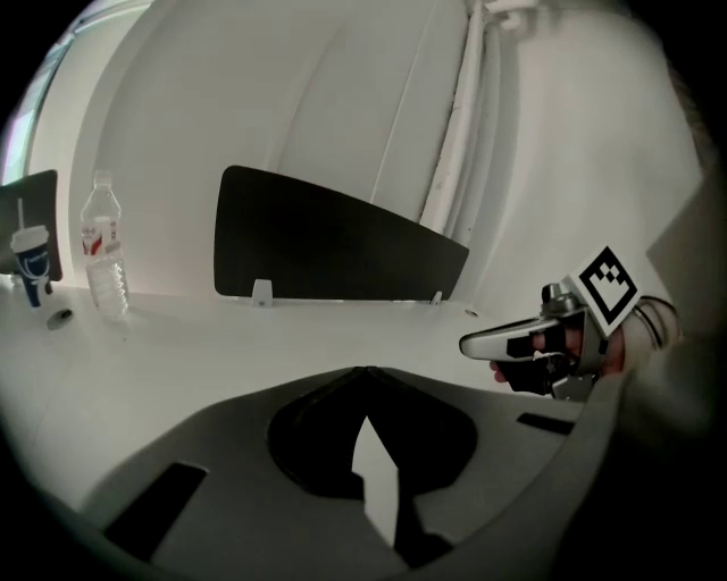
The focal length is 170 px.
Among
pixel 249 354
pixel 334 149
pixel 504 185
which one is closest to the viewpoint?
pixel 249 354

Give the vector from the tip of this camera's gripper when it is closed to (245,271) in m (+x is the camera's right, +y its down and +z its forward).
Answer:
(-0.248, -0.088, 0.198)

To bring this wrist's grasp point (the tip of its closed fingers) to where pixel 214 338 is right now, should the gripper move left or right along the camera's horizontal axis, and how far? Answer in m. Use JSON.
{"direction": "left", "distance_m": 0.270}

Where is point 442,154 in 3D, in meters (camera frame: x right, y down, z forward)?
(0.297, -0.510, 0.519)

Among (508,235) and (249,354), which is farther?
(508,235)

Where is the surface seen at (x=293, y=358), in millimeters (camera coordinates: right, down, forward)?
(-120, 118, 268)

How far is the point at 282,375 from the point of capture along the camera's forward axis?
0.759 feet

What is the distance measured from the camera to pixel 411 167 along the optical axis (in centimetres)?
54.6

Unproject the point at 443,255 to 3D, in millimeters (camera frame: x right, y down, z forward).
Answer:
(299, -125, 606)

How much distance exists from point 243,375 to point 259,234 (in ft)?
0.83

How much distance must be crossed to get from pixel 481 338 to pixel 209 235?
0.54 meters

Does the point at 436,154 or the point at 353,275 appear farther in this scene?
the point at 436,154

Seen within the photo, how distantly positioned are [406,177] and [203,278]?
0.70 m

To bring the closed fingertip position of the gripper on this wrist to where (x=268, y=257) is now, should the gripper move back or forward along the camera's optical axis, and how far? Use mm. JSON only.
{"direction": "forward", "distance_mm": 212}

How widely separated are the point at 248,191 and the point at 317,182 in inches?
8.21

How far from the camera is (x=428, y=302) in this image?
67.1cm

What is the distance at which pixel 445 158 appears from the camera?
51.5 cm

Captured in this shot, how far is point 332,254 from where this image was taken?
39.2 cm

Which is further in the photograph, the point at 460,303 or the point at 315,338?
the point at 460,303

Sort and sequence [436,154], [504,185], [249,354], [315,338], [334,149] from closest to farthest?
[249,354]
[315,338]
[334,149]
[436,154]
[504,185]

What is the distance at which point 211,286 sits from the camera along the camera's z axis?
13.55 inches

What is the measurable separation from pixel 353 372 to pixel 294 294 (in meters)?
0.33

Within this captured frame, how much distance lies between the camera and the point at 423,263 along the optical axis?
1.851 ft

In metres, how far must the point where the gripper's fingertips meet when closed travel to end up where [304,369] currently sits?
0.20

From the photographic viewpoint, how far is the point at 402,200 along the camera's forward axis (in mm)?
577

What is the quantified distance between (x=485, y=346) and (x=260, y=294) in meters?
0.40

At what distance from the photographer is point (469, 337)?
172mm
